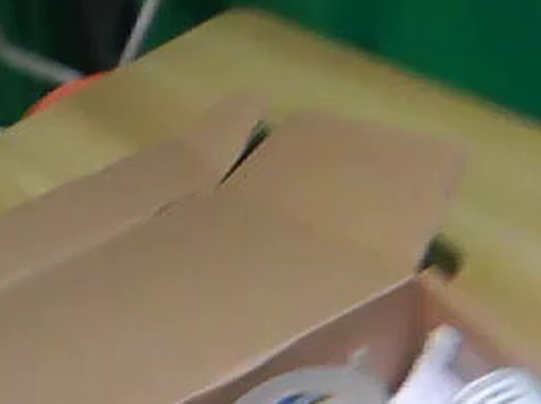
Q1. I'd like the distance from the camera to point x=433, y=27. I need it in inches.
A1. 30.2 inches.

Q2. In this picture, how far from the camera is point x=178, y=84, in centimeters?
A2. 86.6 centimeters.

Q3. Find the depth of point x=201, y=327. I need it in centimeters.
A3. 46.2 centimeters.

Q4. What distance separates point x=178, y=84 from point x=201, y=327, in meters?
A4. 0.436 meters.

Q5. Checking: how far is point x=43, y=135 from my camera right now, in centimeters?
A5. 83.2 centimeters.

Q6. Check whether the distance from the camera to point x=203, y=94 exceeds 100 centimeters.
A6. No.

